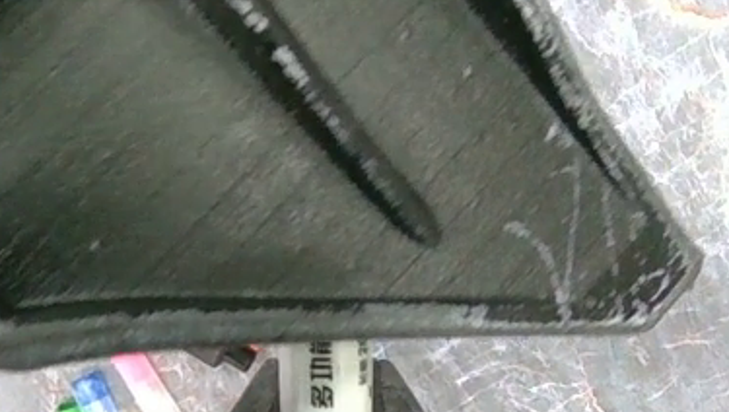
| depth of point <137, 59> | 8 centimetres |
| depth to point <593, 125> | 9 centimetres |
| point <520, 49> observed depth | 9 centimetres |
| point <6, 34> distance from viewpoint | 7 centimetres |
| distance camera to point <331, 142> | 8 centimetres |
| larger camera distance point <138, 14> or point <74, 407> | point <74, 407> |
